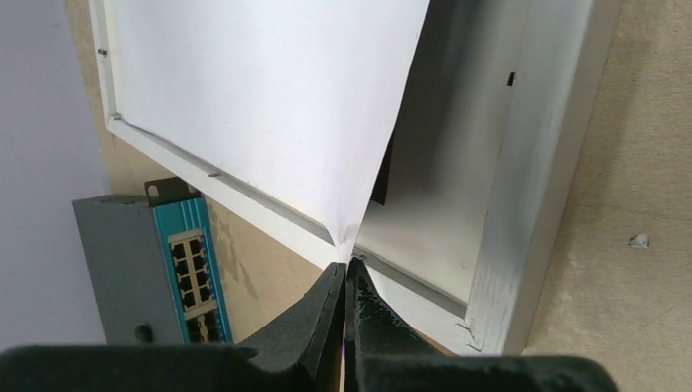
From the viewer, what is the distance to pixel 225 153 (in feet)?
0.941

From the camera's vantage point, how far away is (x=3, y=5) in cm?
54.1

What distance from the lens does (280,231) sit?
0.801 feet

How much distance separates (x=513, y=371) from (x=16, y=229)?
25.73 inches

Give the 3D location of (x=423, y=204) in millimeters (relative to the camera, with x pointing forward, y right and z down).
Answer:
(188, 34, 4)

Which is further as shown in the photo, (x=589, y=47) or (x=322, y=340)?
(x=589, y=47)

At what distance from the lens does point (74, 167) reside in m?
0.578

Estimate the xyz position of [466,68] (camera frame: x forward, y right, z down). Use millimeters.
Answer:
(162, 46, -49)

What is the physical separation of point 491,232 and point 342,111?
94 mm

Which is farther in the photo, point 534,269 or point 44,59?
point 44,59

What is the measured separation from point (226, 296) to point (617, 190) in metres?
0.320

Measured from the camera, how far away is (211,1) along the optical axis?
10.45 inches

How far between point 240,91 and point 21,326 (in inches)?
19.06

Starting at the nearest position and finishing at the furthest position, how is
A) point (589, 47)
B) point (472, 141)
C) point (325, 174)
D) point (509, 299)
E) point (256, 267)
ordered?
point (589, 47) → point (509, 299) → point (472, 141) → point (325, 174) → point (256, 267)

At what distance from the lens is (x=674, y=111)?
0.120 meters

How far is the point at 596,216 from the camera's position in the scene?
142 millimetres

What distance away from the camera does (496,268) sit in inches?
5.75

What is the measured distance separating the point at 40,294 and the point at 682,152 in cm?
65.8

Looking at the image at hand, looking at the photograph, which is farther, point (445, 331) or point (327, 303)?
point (445, 331)

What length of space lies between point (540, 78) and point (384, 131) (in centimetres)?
7.0

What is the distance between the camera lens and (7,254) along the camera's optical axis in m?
0.530

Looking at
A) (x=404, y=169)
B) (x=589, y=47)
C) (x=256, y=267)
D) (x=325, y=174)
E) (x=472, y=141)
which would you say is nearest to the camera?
(x=589, y=47)

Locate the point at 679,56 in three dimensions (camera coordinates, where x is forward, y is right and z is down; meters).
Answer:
(0.117, 0.097, -0.041)
